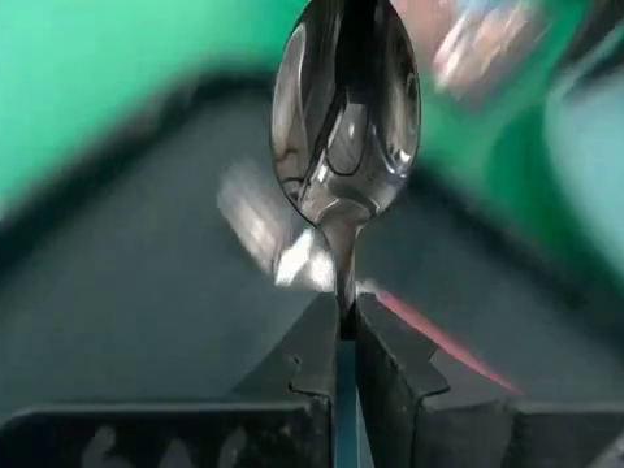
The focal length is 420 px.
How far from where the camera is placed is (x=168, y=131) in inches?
9.81

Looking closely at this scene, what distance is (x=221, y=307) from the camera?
0.210 meters

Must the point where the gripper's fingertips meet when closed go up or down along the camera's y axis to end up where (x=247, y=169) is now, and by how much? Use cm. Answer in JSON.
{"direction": "up", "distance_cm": 5.8}

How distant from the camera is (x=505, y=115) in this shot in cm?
33.2

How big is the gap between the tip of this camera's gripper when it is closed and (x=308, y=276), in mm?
120

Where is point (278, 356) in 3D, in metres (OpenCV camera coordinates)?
(-0.006, 0.021, 0.070)

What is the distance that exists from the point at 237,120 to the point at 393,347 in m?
0.217

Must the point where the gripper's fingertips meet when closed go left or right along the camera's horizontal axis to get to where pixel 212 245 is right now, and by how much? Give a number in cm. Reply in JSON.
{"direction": "left", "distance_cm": 6.2}

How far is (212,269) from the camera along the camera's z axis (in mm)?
217

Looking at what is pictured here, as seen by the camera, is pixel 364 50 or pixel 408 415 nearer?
pixel 408 415

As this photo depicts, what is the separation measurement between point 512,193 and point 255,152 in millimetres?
183

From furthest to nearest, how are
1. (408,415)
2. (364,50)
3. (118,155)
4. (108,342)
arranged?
(118,155) > (108,342) > (364,50) > (408,415)

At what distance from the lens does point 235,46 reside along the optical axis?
0.293 m

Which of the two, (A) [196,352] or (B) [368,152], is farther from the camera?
(A) [196,352]

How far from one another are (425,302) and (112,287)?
166mm

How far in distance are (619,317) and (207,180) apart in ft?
0.884

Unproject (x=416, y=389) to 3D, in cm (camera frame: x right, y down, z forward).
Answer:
(1.5, 2.2, 6.0)

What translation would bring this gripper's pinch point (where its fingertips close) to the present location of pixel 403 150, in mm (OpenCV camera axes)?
(15, -42, 2)

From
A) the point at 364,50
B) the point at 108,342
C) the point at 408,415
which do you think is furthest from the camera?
the point at 108,342

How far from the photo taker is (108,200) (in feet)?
0.721

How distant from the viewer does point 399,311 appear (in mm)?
233

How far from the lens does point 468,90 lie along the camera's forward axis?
13.07 inches

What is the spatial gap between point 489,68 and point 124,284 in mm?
322

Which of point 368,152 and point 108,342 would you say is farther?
point 108,342

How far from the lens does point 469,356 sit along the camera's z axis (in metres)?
0.232

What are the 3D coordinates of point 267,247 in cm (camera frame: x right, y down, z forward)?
(-2.5, 0.7, 23.0)

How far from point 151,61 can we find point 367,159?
21.7 cm
